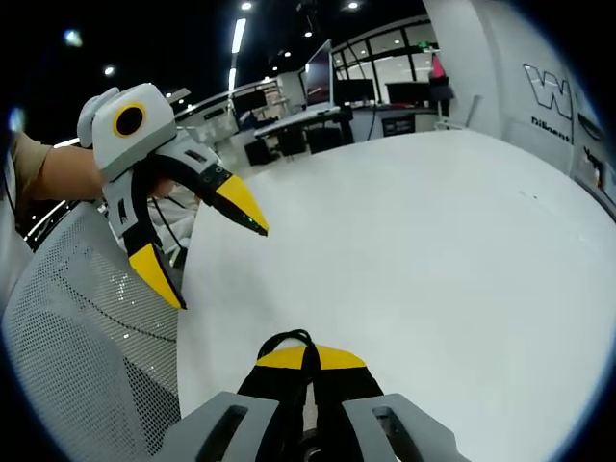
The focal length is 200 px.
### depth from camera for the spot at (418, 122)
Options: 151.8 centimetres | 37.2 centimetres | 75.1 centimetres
151.8 centimetres

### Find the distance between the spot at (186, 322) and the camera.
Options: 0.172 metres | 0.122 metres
0.172 metres

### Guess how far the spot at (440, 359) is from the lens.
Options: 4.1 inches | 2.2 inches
4.1 inches

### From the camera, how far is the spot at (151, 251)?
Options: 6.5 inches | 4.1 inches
4.1 inches

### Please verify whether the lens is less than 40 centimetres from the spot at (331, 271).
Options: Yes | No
Yes

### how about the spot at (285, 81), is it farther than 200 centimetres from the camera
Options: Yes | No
Yes

